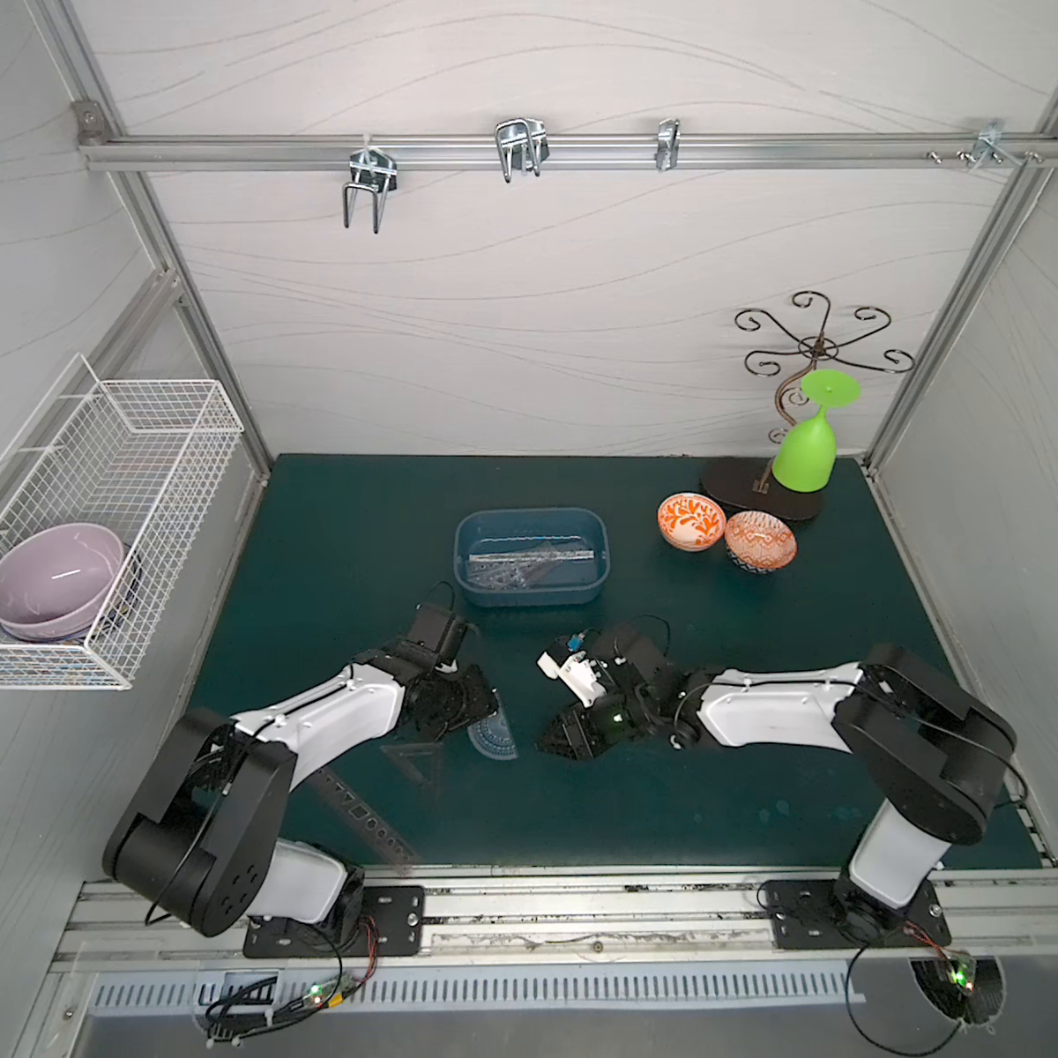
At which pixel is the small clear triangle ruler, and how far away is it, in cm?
(428, 770), 86.8 cm
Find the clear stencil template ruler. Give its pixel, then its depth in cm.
(516, 570), 106.4 cm
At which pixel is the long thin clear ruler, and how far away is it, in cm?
(521, 556), 107.7 cm
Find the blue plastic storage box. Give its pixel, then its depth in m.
(503, 556), 1.080 m
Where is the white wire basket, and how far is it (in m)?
(114, 477), 0.774 m
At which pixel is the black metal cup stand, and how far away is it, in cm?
(748, 487), 117.3 cm
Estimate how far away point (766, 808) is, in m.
0.836
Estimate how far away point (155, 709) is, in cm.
92.6
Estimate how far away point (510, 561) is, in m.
1.065
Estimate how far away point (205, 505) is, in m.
0.738
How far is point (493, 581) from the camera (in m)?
1.054
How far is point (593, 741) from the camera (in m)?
0.769
